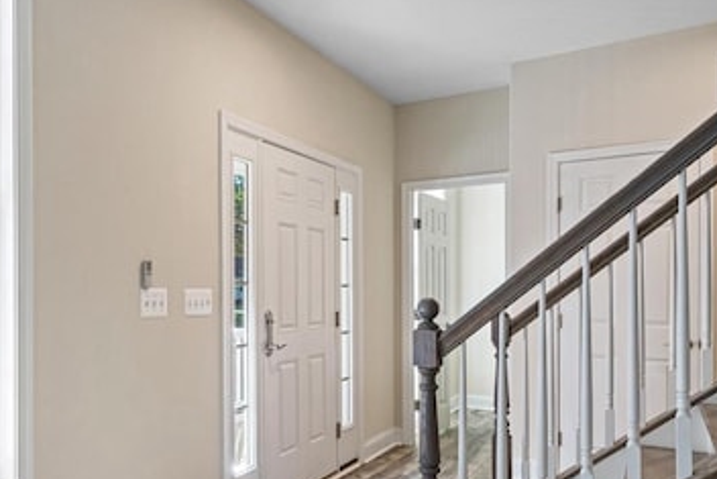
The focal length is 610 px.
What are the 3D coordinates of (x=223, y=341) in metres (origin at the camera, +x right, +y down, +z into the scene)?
(-0.68, 0.51, 2.96)

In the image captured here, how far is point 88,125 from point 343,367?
8.62ft

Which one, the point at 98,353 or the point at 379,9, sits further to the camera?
the point at 379,9

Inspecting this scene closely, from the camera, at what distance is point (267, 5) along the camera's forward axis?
11.0ft

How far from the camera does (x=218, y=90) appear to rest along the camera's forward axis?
3045 mm

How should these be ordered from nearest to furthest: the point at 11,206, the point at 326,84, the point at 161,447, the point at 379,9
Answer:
the point at 11,206 < the point at 161,447 < the point at 379,9 < the point at 326,84

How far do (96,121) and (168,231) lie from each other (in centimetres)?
58

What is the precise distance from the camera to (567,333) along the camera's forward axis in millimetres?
4076

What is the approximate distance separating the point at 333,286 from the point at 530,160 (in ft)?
4.94

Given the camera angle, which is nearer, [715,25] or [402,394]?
[715,25]

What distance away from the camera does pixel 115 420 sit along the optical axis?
2287mm

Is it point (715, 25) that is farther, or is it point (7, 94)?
point (715, 25)

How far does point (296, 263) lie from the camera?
3.74 m

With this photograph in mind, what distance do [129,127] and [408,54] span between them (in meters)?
2.20

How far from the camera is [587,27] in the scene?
3.89m

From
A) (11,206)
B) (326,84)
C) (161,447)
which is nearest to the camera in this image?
(11,206)

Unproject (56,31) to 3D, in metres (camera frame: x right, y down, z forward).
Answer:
(-1.10, -0.75, 2.14)

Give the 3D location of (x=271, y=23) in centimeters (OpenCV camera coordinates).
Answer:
(-51, -121, 353)

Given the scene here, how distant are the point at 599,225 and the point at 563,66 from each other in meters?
2.71

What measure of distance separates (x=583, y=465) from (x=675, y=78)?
2.91 metres

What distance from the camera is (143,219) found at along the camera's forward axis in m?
2.50

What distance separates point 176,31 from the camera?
109 inches

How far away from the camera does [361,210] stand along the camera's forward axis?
4541 millimetres
